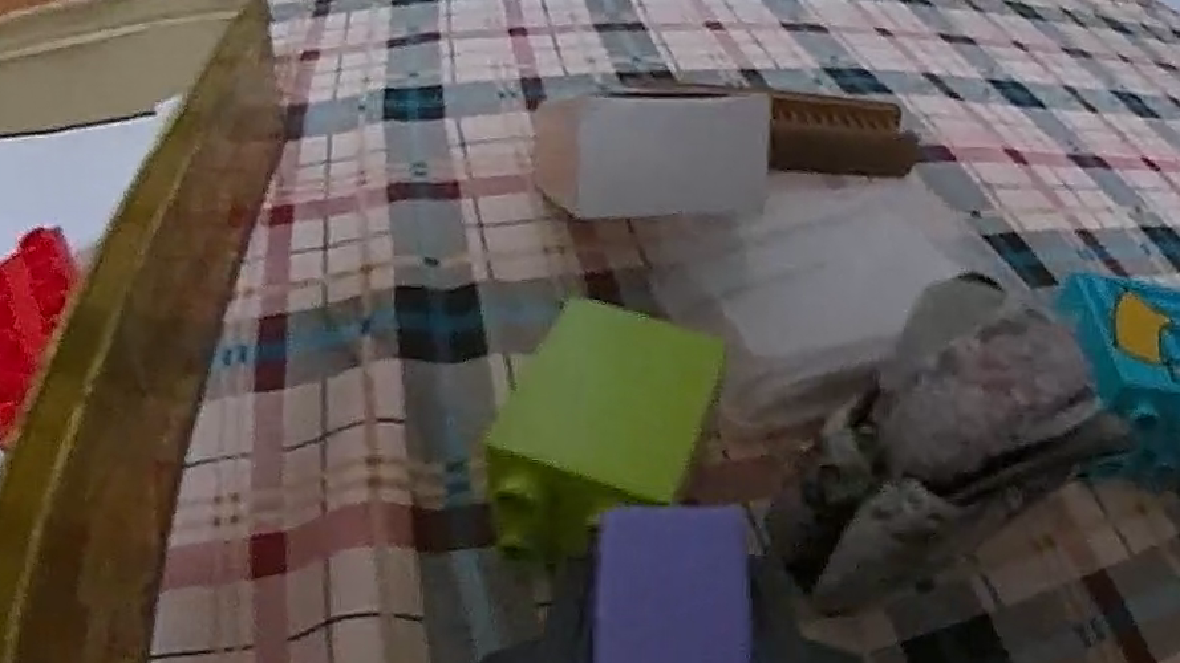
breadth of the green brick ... 32 mm
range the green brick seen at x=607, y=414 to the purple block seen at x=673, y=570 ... 34 mm
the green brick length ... 46 mm
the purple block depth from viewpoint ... 104 mm
